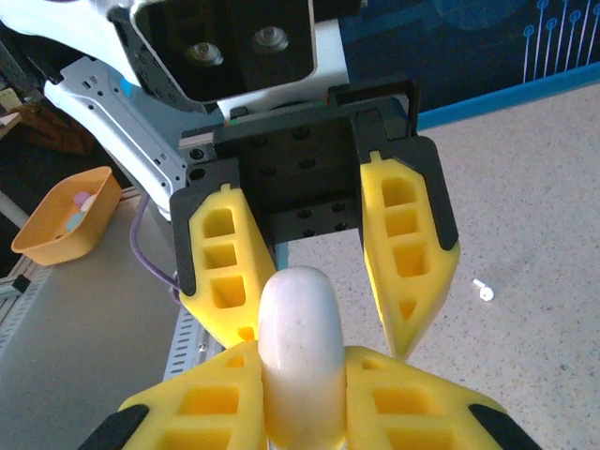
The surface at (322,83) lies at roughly 15.5 centimeters from the camera.
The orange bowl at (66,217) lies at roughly 83.7 centimeters from the camera.
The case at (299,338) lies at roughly 7.8 centimeters from the camera.
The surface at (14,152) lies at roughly 192.6 centimeters from the camera.
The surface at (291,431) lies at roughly 7.5 centimeters from the camera.
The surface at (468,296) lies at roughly 42.8 centimeters from the camera.
